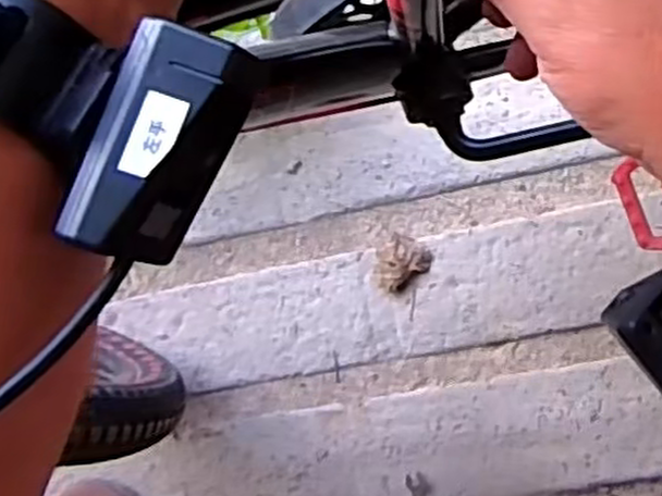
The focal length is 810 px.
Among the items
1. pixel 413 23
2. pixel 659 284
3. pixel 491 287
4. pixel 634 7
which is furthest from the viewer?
pixel 491 287

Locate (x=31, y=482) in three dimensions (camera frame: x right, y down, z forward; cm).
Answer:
(-9.1, 7.4, 29.5)

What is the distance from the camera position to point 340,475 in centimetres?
86.4

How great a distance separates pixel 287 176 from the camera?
35.00 inches

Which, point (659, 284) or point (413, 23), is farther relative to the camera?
point (413, 23)

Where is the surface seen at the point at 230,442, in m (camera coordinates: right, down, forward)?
(-0.097, 0.203, 0.922)

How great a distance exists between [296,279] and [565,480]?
34.5 cm

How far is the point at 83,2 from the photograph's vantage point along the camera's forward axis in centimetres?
26.6

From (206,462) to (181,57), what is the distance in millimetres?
745

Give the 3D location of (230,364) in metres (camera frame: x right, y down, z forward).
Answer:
(-0.098, 0.122, 0.922)

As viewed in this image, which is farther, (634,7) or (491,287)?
(491,287)

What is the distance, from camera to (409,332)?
0.833m

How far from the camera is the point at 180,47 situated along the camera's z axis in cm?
25.1

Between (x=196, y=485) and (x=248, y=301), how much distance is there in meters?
0.204

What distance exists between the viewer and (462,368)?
0.808 metres

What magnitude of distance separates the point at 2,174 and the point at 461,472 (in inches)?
25.27

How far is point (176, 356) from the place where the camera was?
939 mm

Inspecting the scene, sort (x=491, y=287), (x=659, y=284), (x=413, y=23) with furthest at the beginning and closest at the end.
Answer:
(x=491, y=287) > (x=413, y=23) > (x=659, y=284)

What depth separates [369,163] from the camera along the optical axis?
2.756ft

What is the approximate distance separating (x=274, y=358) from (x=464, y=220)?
0.825 feet

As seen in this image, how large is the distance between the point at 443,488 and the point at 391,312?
182mm

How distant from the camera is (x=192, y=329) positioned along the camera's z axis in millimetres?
939
